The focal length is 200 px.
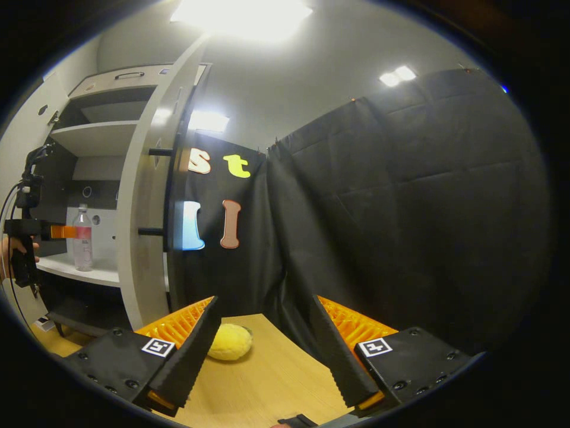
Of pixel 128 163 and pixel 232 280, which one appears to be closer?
pixel 128 163

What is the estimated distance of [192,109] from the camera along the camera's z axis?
1.162ft

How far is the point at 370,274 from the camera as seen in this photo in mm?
775

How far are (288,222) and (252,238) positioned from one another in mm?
251

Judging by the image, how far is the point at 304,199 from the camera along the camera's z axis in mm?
1128

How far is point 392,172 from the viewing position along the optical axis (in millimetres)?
735

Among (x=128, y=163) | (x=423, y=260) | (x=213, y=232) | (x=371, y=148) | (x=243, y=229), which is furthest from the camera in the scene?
(x=243, y=229)

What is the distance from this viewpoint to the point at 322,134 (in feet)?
3.426

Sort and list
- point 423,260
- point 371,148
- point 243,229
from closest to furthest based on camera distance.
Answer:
point 423,260, point 371,148, point 243,229

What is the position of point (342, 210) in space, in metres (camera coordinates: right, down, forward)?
(0.291, -0.019, 0.930)

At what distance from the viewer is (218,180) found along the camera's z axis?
107.2 cm

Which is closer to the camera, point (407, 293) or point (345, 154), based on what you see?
point (407, 293)

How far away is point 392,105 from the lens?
70.1 centimetres

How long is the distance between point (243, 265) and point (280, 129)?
143.2 centimetres

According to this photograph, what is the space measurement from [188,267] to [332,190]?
0.865 m

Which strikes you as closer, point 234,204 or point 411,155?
point 411,155

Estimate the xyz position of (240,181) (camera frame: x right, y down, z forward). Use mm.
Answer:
(-290, -246, 1198)

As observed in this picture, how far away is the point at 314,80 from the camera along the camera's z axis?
4.654 feet

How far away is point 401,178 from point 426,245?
1.104 feet

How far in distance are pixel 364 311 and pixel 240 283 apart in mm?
713

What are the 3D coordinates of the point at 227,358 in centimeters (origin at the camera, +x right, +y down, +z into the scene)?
(-16.3, 51.2, 40.6)

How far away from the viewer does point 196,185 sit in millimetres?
941

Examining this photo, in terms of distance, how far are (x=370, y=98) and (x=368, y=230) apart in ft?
2.683
